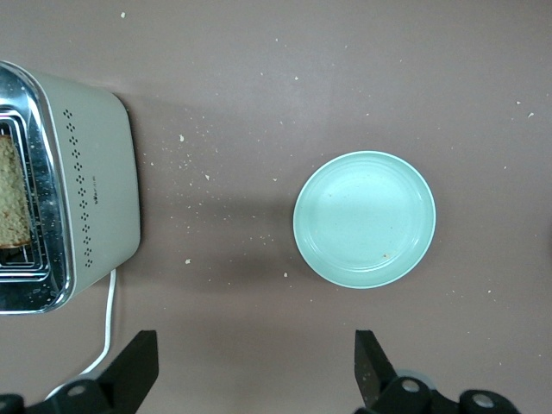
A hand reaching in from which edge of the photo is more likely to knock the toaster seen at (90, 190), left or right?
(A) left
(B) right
A
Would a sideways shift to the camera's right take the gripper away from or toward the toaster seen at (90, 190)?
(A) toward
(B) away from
B
